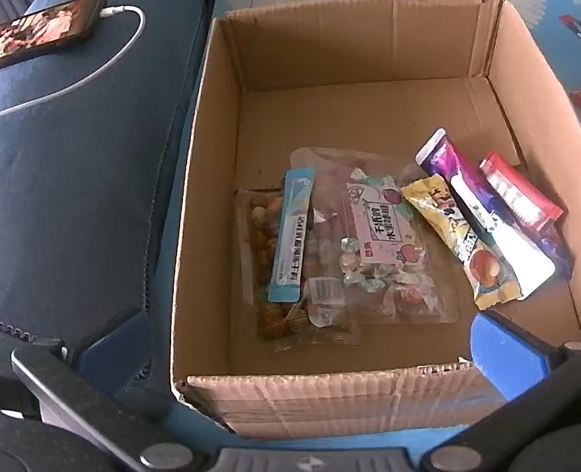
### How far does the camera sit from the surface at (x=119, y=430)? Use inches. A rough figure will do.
approx. 3in

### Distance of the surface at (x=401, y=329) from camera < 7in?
no

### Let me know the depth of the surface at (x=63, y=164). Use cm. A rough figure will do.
approx. 34cm

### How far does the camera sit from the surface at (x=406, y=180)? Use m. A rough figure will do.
approx. 0.41m

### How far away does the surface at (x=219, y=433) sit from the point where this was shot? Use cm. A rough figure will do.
approx. 36cm

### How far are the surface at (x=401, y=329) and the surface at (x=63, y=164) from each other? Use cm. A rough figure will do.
approx. 28cm

